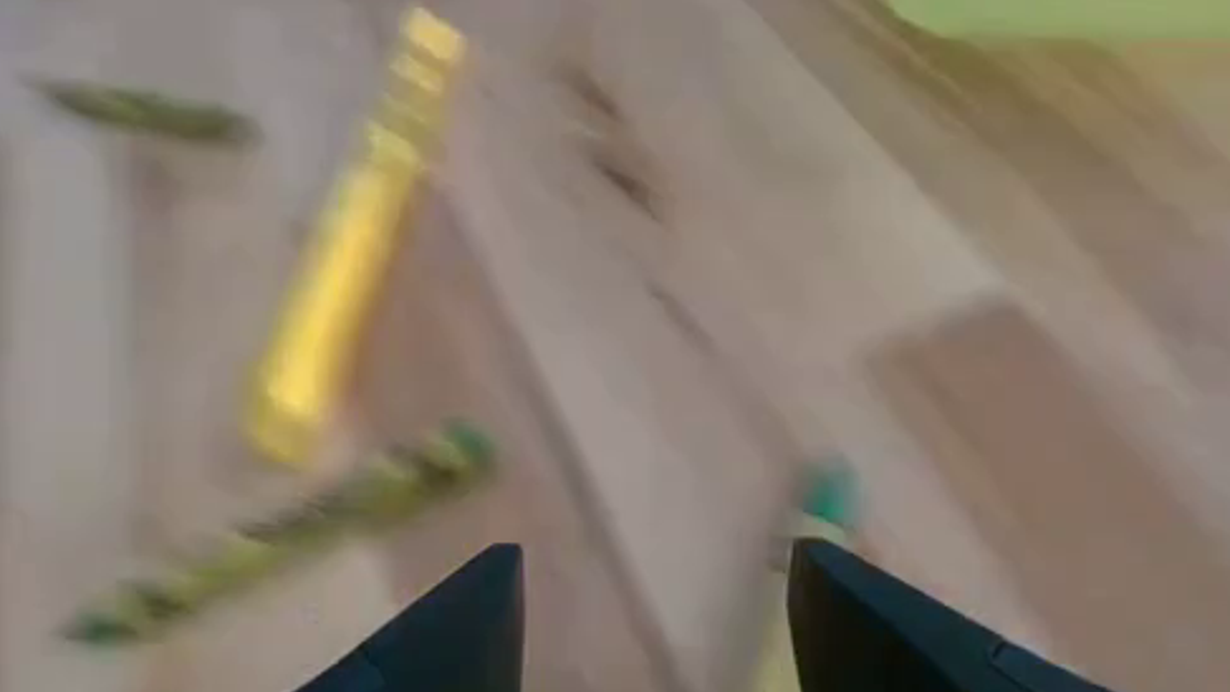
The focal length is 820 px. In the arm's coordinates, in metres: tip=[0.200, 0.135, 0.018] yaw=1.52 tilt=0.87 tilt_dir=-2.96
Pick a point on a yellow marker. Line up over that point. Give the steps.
Yellow marker: pixel (352, 236)
Going straight down, the gripper lands at: (692, 639)
Offset right in the image ≈ -0.073 m
Offset up in the image ≈ 0.097 m
Image right, in the arm's axes = (cos(yaw), sin(yaw)) = (cos(1.52), sin(1.52)) = (0.051, 0.999)
Image up, in the arm's axes = (-sin(yaw), cos(yaw)) = (-0.999, 0.051)
Move = offset right × image right + offset up × image up = -0.073 × (0.051, 0.999) + 0.097 × (-0.999, 0.051) = (-0.101, -0.068) m
Target = tip + move = (0.200, 0.135) + (-0.101, -0.068) = (0.099, 0.067) m
Distance to move = √((-0.101)² + (-0.068)²) = 0.122 m
Lined up already (within 0.02 m)? 0.122 ≥ 0.02, so no
